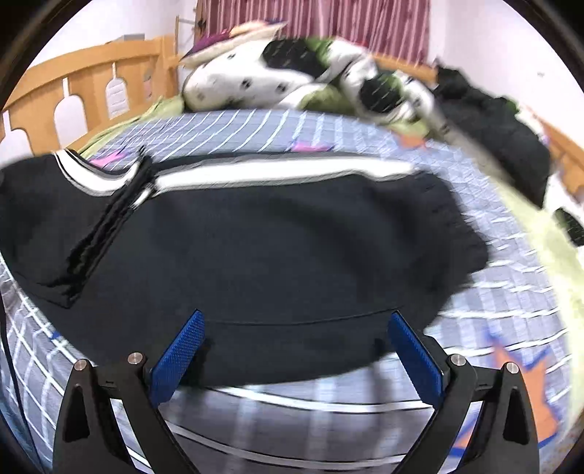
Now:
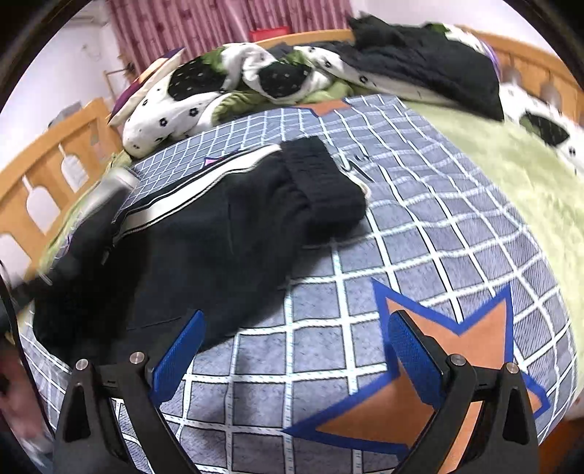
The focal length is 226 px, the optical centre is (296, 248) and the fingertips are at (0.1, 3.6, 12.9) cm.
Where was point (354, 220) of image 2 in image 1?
[474, 268]
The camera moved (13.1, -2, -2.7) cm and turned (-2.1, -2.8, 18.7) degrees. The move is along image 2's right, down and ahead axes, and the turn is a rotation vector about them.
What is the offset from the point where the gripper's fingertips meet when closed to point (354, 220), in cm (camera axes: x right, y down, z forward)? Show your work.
In image 1: (474, 268)
Lens distortion: too large to triangulate
Depth by eye ≈ 19.1 cm
Right of the camera ≈ 5.0 cm
Down from the camera ≈ -2.5 cm
Offset = (right, down, depth) - fingertips = (5.0, -2.5, 19.1) - (0.1, 3.6, 12.9) = (4.9, -6.1, 6.2) cm
Would the fingertips close on that exact spot? no
